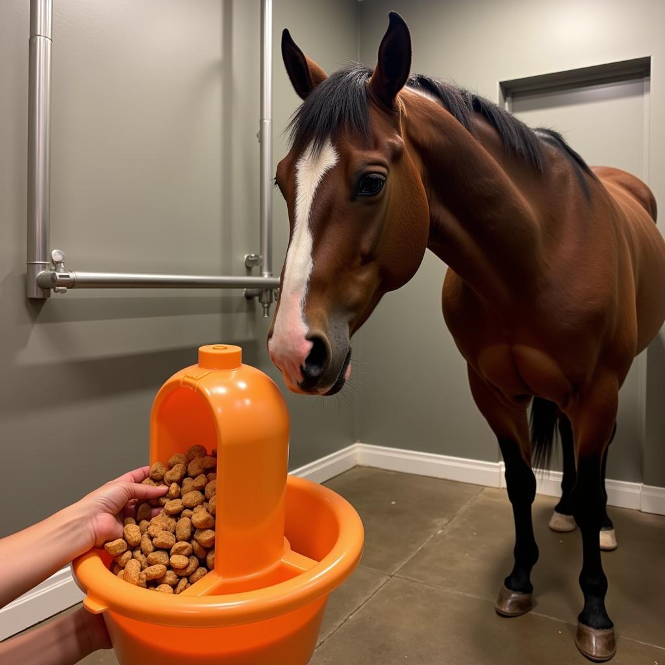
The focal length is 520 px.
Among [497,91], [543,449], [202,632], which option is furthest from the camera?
[497,91]

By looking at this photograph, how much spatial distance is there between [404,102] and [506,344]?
1.84ft

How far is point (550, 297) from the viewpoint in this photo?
106 centimetres

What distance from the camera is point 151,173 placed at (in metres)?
1.46

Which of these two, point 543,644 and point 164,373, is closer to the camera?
point 543,644

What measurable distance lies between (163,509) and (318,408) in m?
1.49

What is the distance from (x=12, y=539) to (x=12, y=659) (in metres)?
0.16

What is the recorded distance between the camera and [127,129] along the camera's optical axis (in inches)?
54.7

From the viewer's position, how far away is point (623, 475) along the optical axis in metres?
1.97

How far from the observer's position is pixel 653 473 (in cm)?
189

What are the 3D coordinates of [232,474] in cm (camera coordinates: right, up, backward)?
(-12, -16, -60)

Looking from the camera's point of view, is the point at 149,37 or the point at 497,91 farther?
the point at 497,91

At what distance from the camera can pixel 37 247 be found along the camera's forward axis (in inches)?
45.0

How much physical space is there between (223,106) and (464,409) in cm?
150

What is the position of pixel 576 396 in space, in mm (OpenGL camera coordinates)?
(533, -140, -1132)

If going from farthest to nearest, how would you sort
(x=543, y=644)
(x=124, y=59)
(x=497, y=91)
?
(x=497, y=91)
(x=124, y=59)
(x=543, y=644)

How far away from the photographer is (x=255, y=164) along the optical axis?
71.2 inches

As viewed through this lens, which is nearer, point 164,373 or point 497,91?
point 164,373

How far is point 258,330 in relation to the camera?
6.06 ft

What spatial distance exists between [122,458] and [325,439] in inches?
39.3

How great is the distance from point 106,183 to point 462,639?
1400mm

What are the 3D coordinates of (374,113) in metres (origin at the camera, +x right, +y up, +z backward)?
(0.06, 0.33, -0.77)

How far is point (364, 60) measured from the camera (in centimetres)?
238
